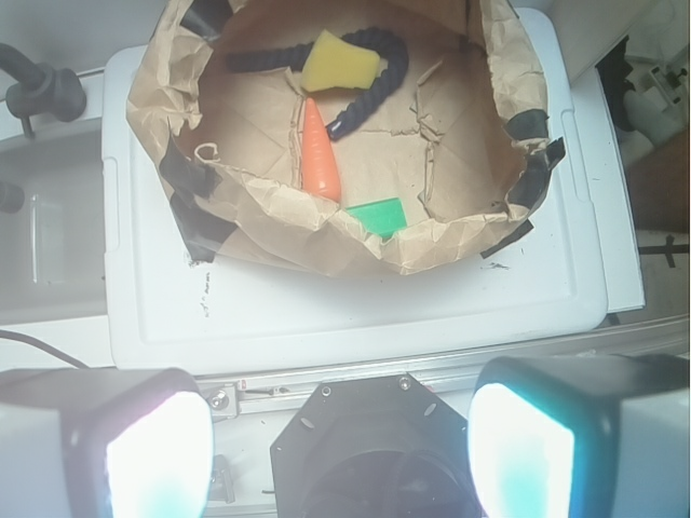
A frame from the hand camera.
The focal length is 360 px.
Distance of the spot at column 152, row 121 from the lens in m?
0.189 metres.
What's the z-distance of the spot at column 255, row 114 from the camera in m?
0.299 metres.
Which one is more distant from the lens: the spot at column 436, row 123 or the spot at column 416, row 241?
The spot at column 436, row 123.
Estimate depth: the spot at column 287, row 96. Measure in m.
0.301 metres.
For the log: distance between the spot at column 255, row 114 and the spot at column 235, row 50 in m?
0.060 metres.
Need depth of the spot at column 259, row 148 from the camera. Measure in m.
0.296 metres.
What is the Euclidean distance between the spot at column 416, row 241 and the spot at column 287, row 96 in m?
0.187 metres.
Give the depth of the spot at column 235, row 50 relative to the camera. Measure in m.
0.298 metres.
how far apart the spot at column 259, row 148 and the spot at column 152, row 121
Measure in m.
0.116 metres.
